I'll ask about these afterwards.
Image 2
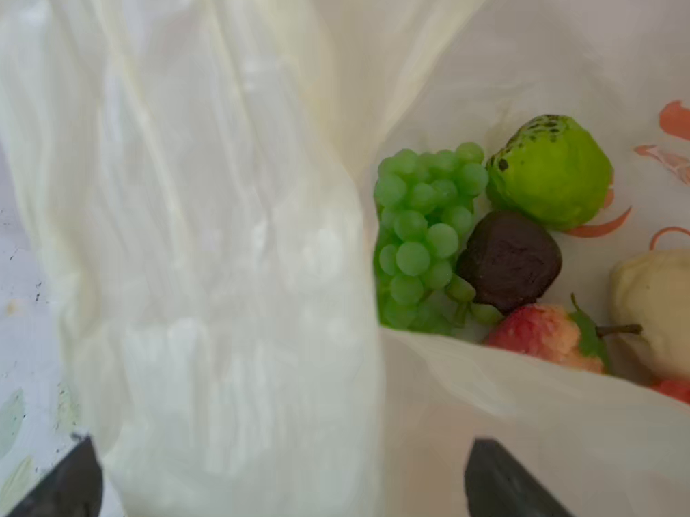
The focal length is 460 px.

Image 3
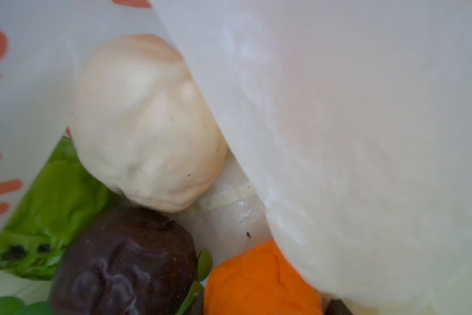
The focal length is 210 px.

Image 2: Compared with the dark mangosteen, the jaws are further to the left in the image.
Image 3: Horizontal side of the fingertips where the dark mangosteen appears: left
